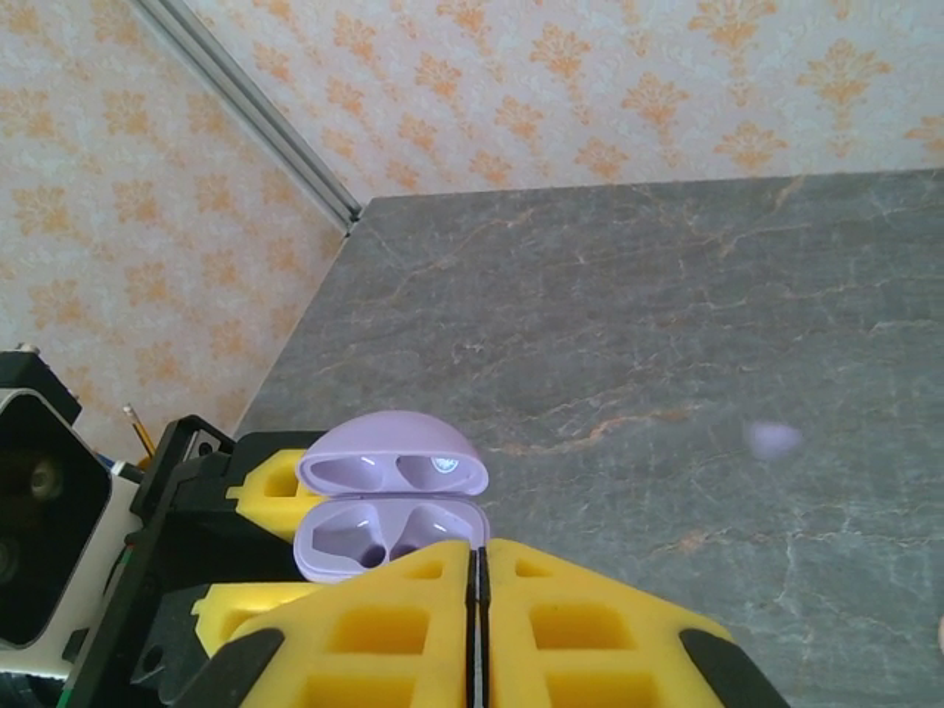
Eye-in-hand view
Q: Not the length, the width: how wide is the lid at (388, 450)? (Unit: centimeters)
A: approx. 2.1 cm
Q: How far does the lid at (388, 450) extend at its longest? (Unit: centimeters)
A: approx. 4.1 cm
